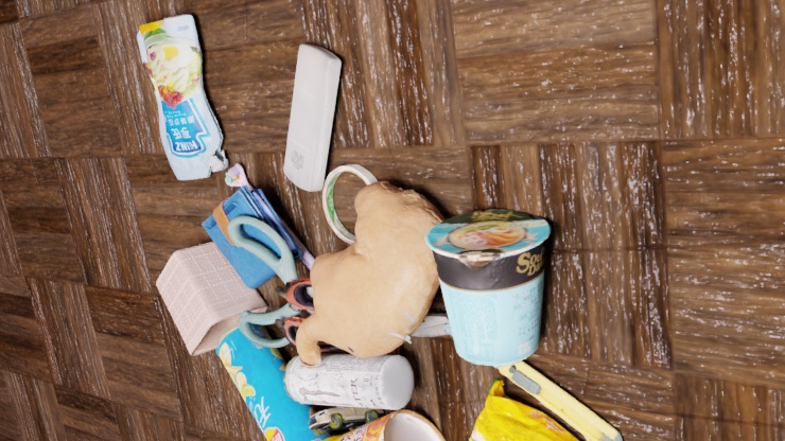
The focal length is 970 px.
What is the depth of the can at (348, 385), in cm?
106.1
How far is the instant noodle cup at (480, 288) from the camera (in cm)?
89.2
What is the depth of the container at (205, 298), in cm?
122.3
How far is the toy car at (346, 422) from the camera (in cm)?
110.7
